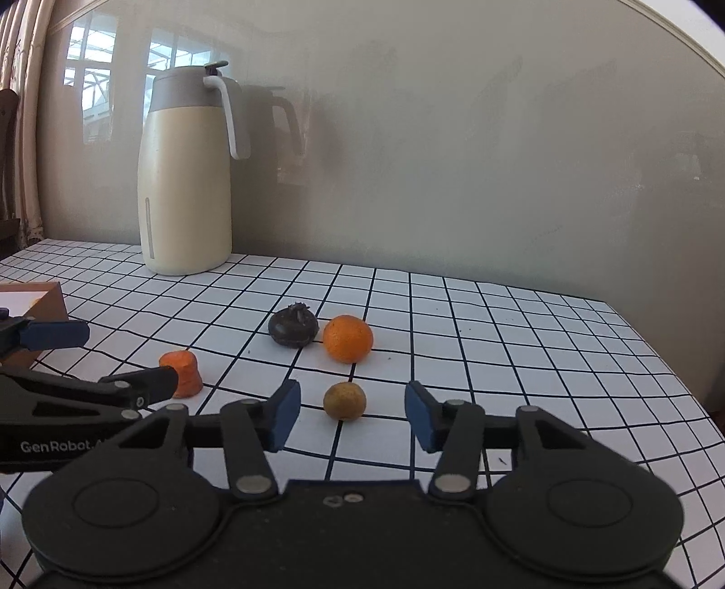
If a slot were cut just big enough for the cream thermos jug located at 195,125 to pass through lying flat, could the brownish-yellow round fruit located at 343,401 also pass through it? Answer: yes
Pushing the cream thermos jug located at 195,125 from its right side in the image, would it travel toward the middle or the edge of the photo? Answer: the edge
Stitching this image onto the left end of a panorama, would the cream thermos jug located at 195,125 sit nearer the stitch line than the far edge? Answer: no
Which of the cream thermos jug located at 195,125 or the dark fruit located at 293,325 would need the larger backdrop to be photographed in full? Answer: the cream thermos jug
